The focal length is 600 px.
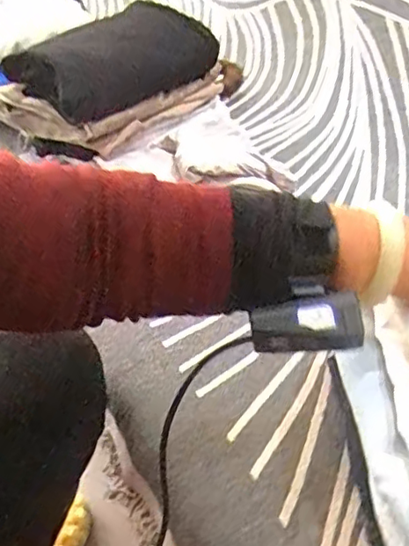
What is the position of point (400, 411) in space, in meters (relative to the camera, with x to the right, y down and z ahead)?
(0.126, 0.090, 0.377)

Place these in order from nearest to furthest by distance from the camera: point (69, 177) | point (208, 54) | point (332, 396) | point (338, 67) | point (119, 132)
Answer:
1. point (69, 177)
2. point (332, 396)
3. point (119, 132)
4. point (208, 54)
5. point (338, 67)

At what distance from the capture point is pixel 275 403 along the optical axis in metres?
0.486

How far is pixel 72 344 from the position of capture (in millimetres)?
542

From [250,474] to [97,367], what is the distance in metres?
0.175

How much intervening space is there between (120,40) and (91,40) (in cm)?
4.6

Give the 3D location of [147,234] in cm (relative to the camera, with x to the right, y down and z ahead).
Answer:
(-3.4, -2.3, 36.5)

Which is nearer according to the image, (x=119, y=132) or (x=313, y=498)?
(x=313, y=498)

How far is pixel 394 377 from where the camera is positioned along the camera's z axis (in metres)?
0.398

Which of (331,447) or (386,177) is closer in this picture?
(331,447)

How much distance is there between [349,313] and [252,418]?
0.153 metres

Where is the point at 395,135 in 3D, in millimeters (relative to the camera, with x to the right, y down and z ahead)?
(287, -206, 906)

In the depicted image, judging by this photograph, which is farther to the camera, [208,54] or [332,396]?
[208,54]

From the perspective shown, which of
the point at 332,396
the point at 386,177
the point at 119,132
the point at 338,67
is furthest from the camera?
the point at 338,67

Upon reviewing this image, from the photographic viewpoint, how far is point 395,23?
2.924 ft

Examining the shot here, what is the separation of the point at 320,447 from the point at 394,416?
10.3 centimetres

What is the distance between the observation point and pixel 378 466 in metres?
0.361

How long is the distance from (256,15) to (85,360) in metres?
0.833

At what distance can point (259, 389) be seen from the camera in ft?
1.639

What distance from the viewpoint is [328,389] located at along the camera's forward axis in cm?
49.9

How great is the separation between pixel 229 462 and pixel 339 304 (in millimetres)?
172

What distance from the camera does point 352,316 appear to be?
374 millimetres

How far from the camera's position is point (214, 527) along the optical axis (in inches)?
17.38
